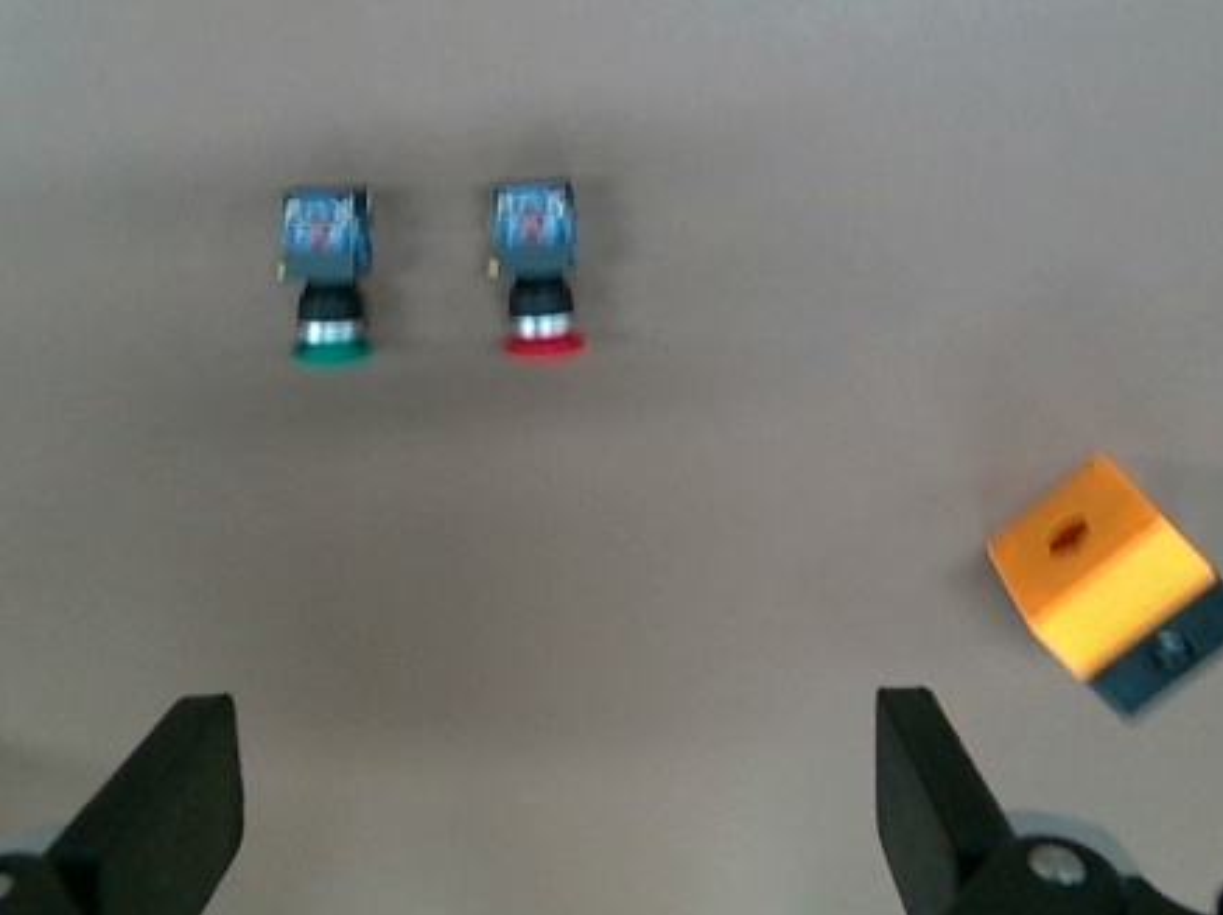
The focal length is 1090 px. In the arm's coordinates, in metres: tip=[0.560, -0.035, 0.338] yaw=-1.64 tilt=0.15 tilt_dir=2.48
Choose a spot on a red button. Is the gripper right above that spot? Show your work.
Red button: pixel (535, 284)
Where the gripper would land: (663, 265)
Gap right in the image ≈ -0.056 m
Gap up in the image ≈ -0.005 m
Image right, in the arm's axes = (cos(yaw), sin(yaw)) = (cos(-1.64), sin(-1.64)) = (-0.069, -0.998)
Image up, in the arm's axes = (-sin(yaw), cos(yaw)) = (0.998, -0.069)
Move = gap right * image right + gap up * image up = -0.056 * (-0.069, -0.998) + (-0.005) * (0.998, -0.069) = (-0.001, 0.056) m
Goal = tip + move = (0.560, -0.035) + (-0.001, 0.056) = (0.559, 0.021) m
Length of the move = sqrt((-0.001)^2 + 0.056^2) = 0.056 m
Lined up (within 0.02 m)? 0.056 >= 0.02, so no
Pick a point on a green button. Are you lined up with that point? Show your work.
Green button: pixel (323, 292)
Where the gripper would land: (663, 265)
Gap right in the image ≈ -0.153 m
Gap up in the image ≈ -0.010 m
Image right, in the arm's axes = (cos(yaw), sin(yaw)) = (cos(-1.64), sin(-1.64)) = (-0.069, -0.998)
Image up, in the arm's axes = (-sin(yaw), cos(yaw)) = (0.998, -0.069)
Move = gap right * image right + gap up * image up = -0.153 * (-0.069, -0.998) + (-0.010) * (0.998, -0.069) = (0.001, 0.153) m
Goal = tip + move = (0.560, -0.035) + (0.001, 0.153) = (0.561, 0.118) m
Length of the move = sqrt(0.001^2 + 0.153^2) = 0.153 m
Lined up (within 0.02 m)? 0.153 >= 0.02, so no
